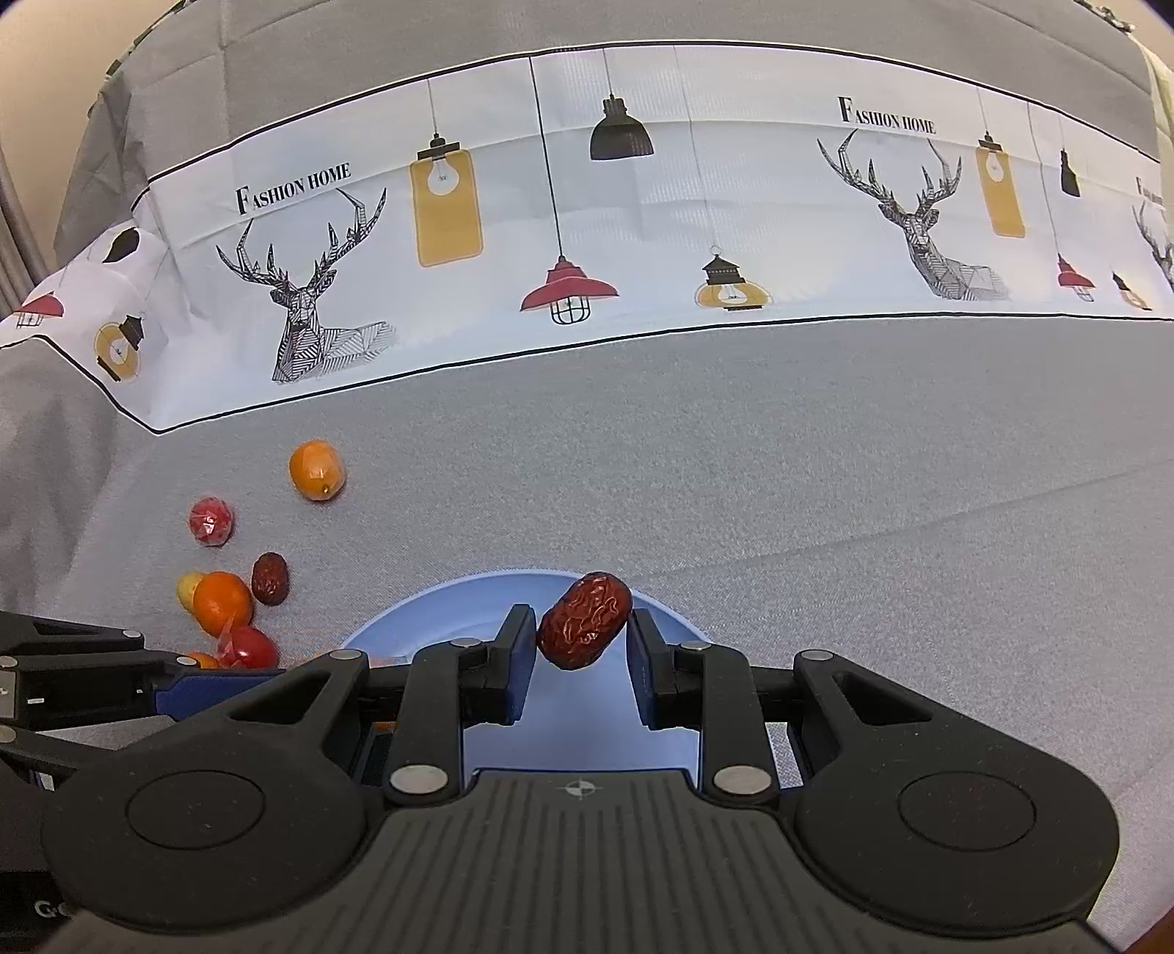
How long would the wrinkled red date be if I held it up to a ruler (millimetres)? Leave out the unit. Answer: 30
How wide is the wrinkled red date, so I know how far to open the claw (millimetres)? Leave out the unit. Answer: 18
